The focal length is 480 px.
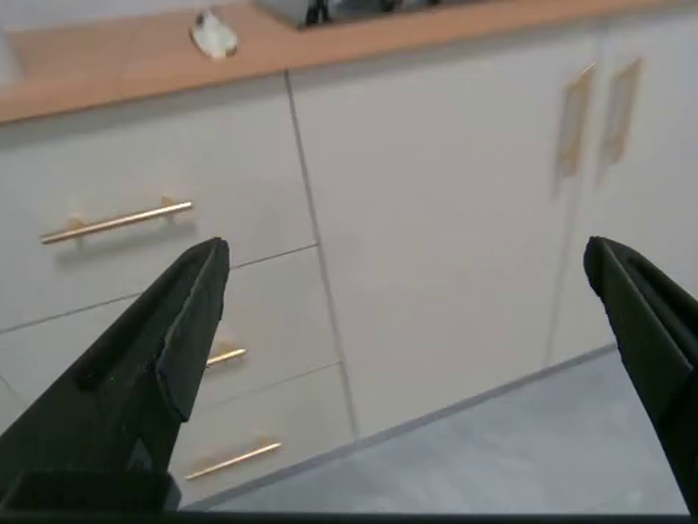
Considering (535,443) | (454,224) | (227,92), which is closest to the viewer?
(227,92)

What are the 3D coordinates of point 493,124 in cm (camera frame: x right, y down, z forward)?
(19.2, -18.2, 62.4)

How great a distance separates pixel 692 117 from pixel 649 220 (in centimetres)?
20.1

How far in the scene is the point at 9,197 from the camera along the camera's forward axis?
482 millimetres

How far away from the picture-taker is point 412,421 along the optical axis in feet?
3.15

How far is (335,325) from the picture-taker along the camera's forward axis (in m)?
0.71

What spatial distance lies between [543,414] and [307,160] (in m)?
0.80

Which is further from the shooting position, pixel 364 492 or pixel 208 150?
pixel 364 492

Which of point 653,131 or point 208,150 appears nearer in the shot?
point 208,150

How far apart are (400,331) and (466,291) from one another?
0.13 metres

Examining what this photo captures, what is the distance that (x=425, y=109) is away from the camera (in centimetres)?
57.5

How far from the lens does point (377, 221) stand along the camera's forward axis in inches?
25.17

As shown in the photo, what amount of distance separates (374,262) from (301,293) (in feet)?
0.36

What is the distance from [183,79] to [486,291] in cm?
57.2

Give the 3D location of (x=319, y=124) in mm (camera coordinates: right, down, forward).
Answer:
(-33, -154, 539)

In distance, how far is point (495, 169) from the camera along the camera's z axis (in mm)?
668

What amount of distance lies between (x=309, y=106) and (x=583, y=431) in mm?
883

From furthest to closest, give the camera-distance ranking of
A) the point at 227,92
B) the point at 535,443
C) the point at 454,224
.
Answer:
the point at 535,443 > the point at 454,224 > the point at 227,92

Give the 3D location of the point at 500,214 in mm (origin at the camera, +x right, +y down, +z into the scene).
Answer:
(234, -72, 723)

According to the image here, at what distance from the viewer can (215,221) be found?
0.56 metres

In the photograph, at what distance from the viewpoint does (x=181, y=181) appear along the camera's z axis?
1.724 ft

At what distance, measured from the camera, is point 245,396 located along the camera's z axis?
2.428 ft
